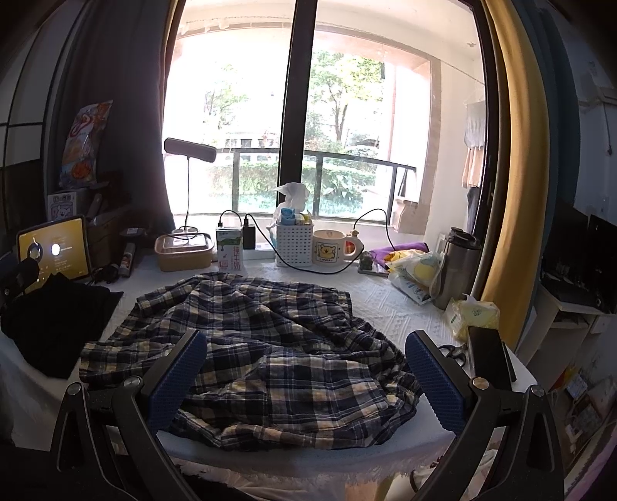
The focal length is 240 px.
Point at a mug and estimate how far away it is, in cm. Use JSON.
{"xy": [328, 244], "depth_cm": 61.9}
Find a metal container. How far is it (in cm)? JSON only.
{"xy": [463, 249], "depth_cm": 39.5}
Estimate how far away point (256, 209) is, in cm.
213.5
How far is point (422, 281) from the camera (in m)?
0.48
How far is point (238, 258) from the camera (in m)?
0.58
